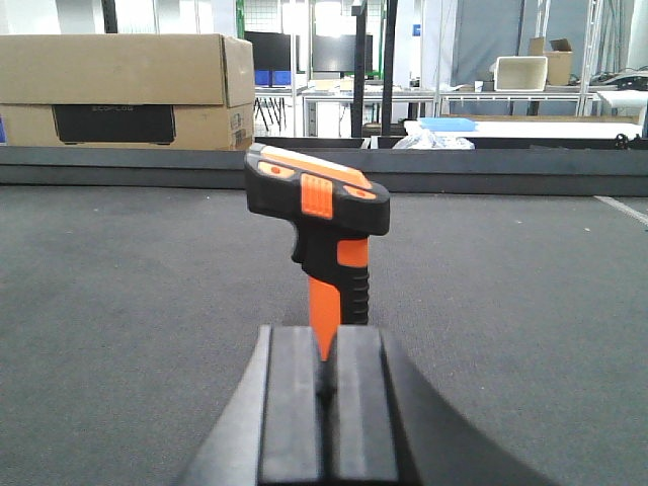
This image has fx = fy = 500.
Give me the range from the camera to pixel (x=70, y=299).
Looks like 55.2cm.
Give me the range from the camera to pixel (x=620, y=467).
Looks like 31.2cm.
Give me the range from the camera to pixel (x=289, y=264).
Looks like 63.8cm.
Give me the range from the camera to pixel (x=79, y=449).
Looks like 33.6cm.
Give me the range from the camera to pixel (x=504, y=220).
Looks like 80.1cm.
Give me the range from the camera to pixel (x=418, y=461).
Looks like 7.0cm.
